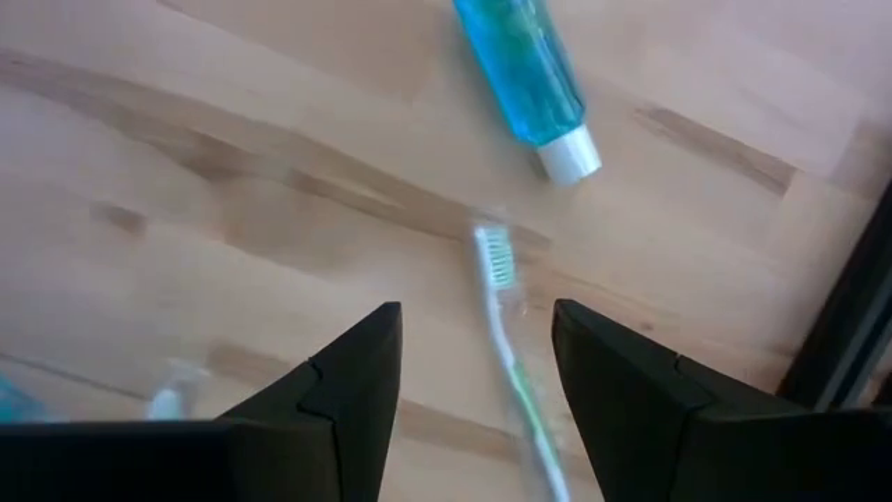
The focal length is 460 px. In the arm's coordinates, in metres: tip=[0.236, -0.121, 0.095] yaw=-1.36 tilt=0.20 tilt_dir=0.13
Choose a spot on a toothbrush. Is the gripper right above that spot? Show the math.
Toothbrush: pixel (491, 234)
Going straight down, the gripper lands at: (462, 251)
Error right in the image ≈ 0.013 m
Error up in the image ≈ 0.008 m
Image right, in the arm's axes = (cos(yaw), sin(yaw)) = (cos(-1.36), sin(-1.36)) = (0.209, -0.978)
Image up, in the arm's axes = (-sin(yaw), cos(yaw)) = (0.978, 0.209)
Move = error right * image right + error up * image up = 0.013 * (0.209, -0.978) + 0.008 * (0.978, 0.209) = (0.011, -0.011) m
Goal = tip + move = (0.236, -0.121) + (0.011, -0.011) = (0.247, -0.132) m
Length of the move = sqrt(0.011^2 + (-0.011)^2) = 0.016 m
Lined up (within 0.02 m)? 0.016 < 0.02, so yes
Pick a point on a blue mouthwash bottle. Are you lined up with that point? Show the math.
Blue mouthwash bottle: pixel (509, 28)
Going straight down, the gripper lands at: (462, 251)
Error right in the image ≈ 0.017 m
Error up in the image ≈ 0.094 m
Image right, in the arm's axes = (cos(yaw), sin(yaw)) = (cos(-1.36), sin(-1.36)) = (0.209, -0.978)
Image up, in the arm's axes = (-sin(yaw), cos(yaw)) = (0.978, 0.209)
Move = error right * image right + error up * image up = 0.017 * (0.209, -0.978) + 0.094 * (0.978, 0.209) = (0.095, 0.003) m
Goal = tip + move = (0.236, -0.121) + (0.095, 0.003) = (0.331, -0.118) m
Length of the move = sqrt(0.095^2 + 0.003^2) = 0.095 m
Lined up (within 0.02 m)? 0.095 >= 0.02, so no
